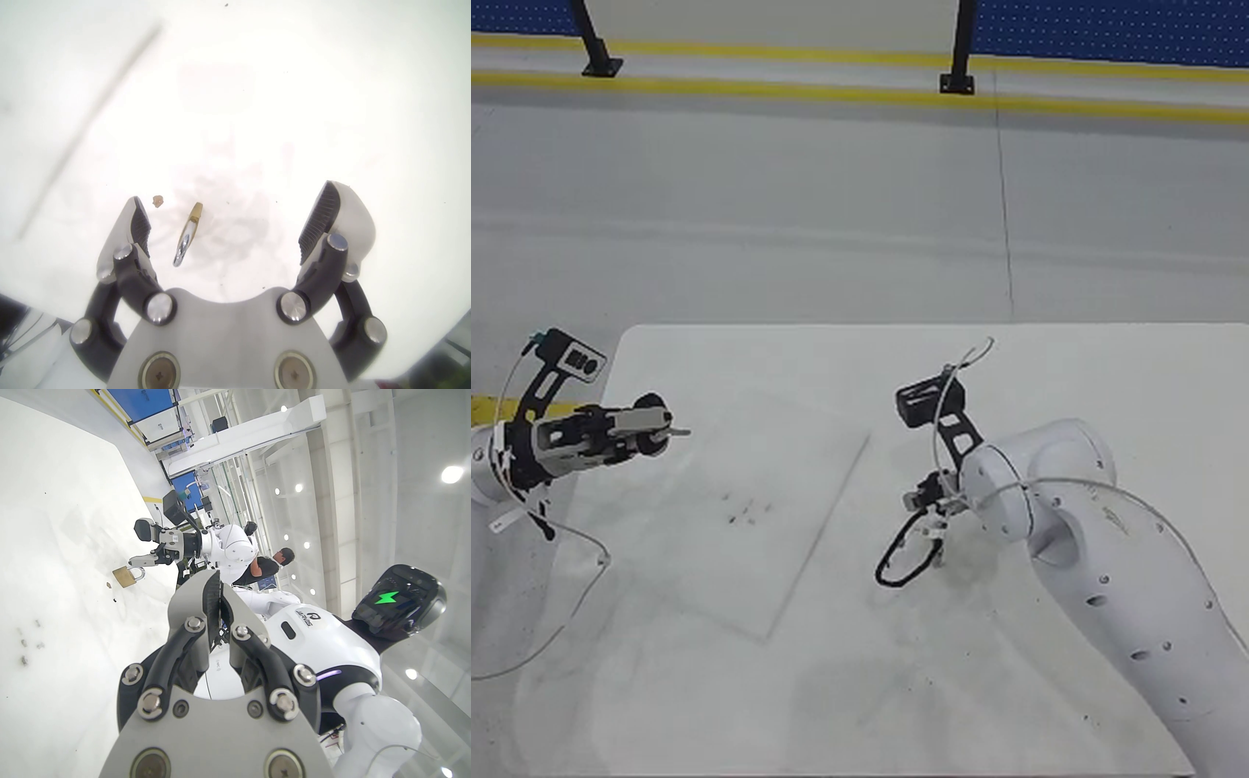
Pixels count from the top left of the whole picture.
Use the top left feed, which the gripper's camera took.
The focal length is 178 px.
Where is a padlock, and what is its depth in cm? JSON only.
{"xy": [187, 233], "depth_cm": 14.5}
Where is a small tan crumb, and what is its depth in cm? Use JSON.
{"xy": [158, 201], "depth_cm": 18.8}
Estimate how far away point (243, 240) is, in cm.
20.5
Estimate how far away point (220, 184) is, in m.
0.18
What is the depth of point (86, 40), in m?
0.14
